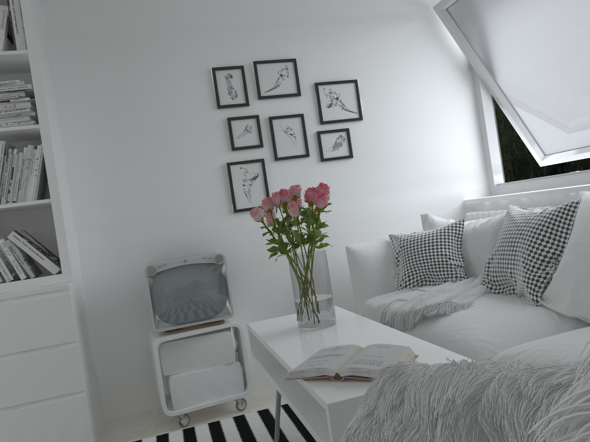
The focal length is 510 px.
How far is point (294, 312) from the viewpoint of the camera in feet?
10.4

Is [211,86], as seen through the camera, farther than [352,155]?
No

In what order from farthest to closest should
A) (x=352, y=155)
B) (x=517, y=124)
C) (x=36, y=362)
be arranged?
1. (x=517, y=124)
2. (x=352, y=155)
3. (x=36, y=362)

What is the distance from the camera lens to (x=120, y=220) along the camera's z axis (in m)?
2.93

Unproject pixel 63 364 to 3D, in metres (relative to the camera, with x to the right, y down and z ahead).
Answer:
(-1.10, 0.68, 2.43)

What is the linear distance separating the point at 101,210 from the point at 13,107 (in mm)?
690

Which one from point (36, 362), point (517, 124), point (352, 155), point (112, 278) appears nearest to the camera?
point (36, 362)

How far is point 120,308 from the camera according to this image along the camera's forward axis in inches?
115

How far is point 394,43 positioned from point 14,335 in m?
2.82

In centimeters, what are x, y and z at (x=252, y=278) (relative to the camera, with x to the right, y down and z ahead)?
(-26, 35, 312)

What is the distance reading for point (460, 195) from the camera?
350cm

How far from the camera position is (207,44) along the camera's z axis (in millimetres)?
3089

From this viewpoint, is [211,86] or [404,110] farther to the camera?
[404,110]

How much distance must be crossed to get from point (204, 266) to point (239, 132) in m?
0.90

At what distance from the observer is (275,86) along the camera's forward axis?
3180 millimetres

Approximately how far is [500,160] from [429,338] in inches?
71.5

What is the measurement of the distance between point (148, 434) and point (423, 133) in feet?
8.13

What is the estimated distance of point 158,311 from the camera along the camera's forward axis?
2614 mm

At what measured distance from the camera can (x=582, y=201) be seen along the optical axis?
2.19m

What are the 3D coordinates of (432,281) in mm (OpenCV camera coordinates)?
(762, 334, 2833)

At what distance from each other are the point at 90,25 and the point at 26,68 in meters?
0.44

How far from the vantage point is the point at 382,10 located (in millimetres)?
3393

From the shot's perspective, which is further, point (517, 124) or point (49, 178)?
point (517, 124)
